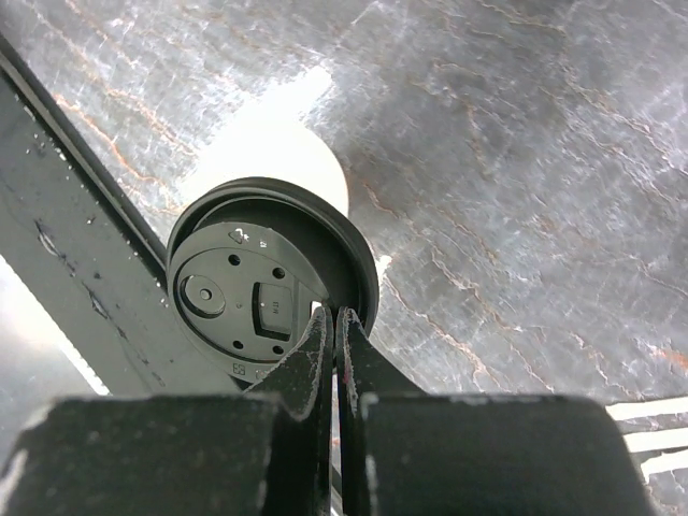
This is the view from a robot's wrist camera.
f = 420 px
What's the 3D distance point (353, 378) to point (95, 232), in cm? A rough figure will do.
35cm
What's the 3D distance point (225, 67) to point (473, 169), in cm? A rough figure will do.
20cm
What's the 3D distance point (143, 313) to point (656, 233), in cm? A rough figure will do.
40cm
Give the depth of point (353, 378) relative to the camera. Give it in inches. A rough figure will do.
3in
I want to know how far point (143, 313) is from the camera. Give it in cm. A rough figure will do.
37cm
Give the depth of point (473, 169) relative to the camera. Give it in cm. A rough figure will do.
29cm
